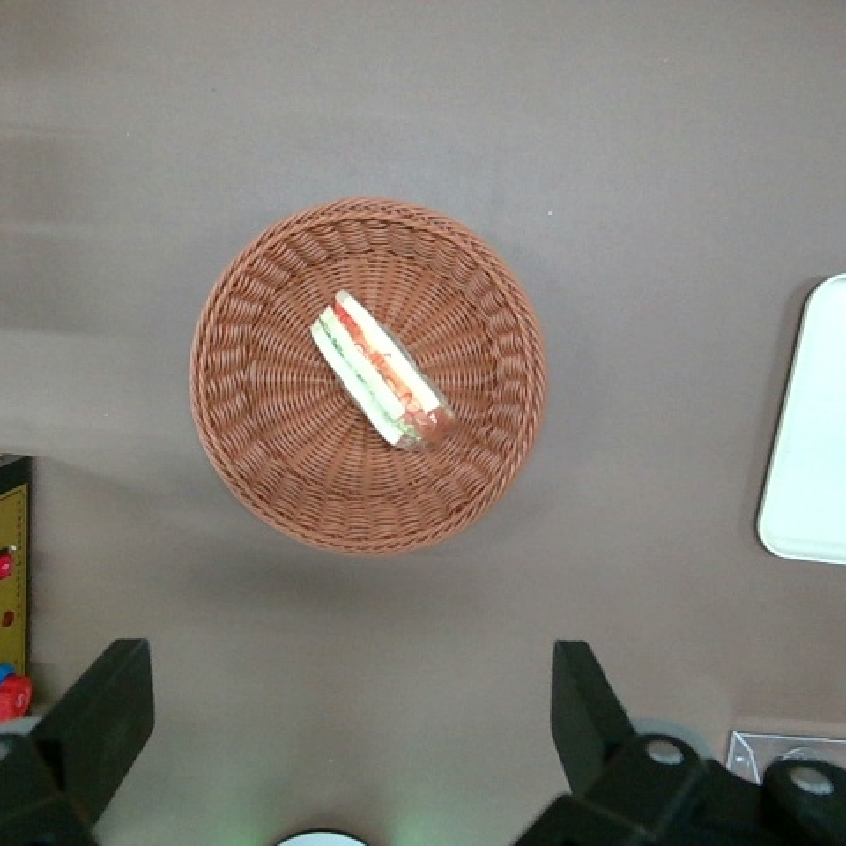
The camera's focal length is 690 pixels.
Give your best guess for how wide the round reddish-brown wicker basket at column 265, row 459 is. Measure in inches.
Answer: 11.5 inches.
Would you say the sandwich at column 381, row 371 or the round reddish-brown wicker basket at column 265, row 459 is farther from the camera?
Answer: The round reddish-brown wicker basket.
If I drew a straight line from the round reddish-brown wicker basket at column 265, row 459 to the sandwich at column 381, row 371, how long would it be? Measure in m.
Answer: 0.154 meters.
